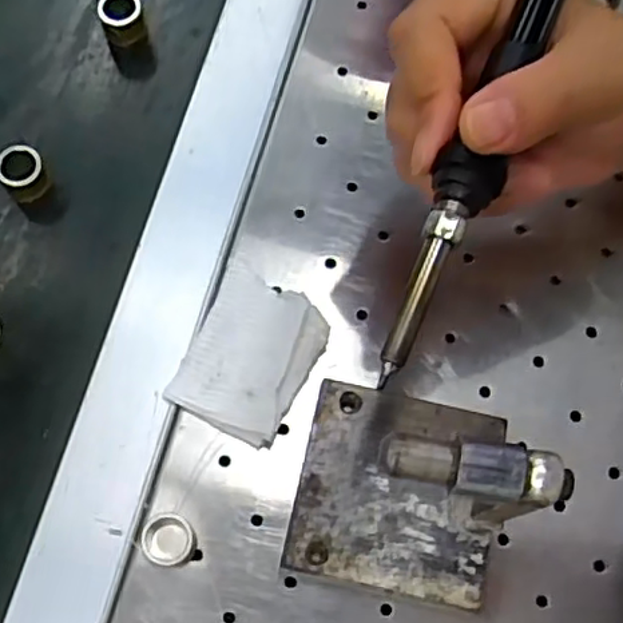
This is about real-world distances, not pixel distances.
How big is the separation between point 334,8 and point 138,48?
0.10m

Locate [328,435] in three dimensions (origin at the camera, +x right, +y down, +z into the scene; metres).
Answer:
(0.006, 0.051, 0.315)

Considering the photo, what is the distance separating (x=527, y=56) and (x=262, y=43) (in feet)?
0.58

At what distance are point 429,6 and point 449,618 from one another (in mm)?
223

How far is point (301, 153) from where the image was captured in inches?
14.72

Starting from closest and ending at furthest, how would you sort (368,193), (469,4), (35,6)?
(469,4) < (368,193) < (35,6)

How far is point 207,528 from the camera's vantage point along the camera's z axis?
0.31 m

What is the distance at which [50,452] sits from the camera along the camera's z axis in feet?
1.07

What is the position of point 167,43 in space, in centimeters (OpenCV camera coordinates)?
(-7.2, -13.1, 40.0)

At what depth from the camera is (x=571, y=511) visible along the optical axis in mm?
323

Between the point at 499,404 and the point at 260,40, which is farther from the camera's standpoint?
the point at 260,40

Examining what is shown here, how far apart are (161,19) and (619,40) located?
0.23 metres

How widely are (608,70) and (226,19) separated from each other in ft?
0.69

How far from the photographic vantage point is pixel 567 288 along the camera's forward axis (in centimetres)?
35.9

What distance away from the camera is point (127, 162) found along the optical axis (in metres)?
0.38

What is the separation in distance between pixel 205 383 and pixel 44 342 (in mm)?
80

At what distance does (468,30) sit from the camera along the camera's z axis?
258 millimetres

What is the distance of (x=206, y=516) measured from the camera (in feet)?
1.02

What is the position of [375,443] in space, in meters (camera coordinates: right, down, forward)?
(0.025, 0.054, 0.314)

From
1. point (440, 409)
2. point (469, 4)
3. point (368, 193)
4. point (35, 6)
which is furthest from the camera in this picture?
point (35, 6)

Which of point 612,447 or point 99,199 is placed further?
point 99,199

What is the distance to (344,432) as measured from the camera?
315 mm

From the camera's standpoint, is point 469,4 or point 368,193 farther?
point 368,193
